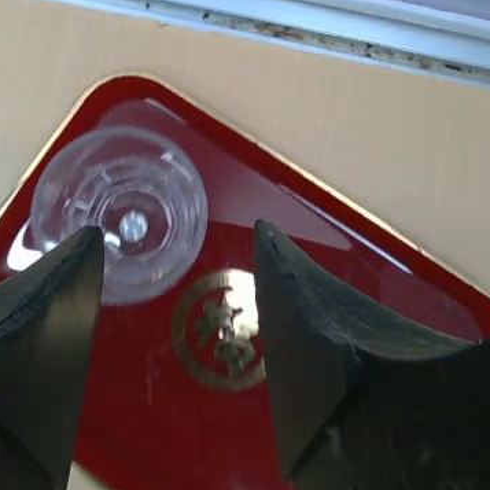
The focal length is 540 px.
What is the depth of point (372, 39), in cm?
30.4
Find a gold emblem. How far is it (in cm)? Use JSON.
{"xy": [216, 341], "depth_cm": 25.9}
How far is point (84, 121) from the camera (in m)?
0.262
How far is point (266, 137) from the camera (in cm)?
27.9
